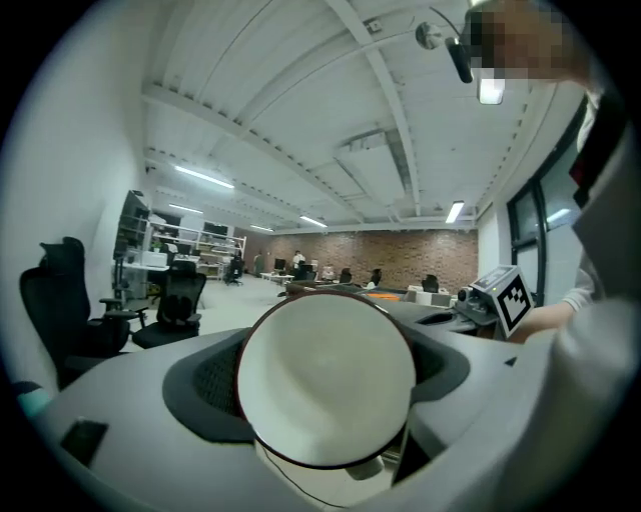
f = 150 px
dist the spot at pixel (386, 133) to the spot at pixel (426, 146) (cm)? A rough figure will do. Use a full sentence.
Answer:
A straight line from the spot at pixel (386, 133) to the spot at pixel (426, 146) would be 62 cm long.
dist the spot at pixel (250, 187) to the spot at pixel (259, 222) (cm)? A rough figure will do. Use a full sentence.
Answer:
A straight line from the spot at pixel (250, 187) to the spot at pixel (259, 222) would be 206 cm long.
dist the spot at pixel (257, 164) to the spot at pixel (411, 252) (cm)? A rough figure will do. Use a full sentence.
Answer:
A straight line from the spot at pixel (257, 164) to the spot at pixel (411, 252) would be 428 cm long.
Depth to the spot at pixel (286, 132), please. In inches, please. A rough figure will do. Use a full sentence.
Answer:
The z-distance from the camera to the spot at pixel (286, 132) is 66 in.
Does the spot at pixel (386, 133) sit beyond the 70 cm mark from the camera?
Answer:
Yes.
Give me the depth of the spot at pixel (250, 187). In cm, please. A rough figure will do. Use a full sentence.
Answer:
In this image, the depth of the spot at pixel (250, 187) is roughly 337 cm.
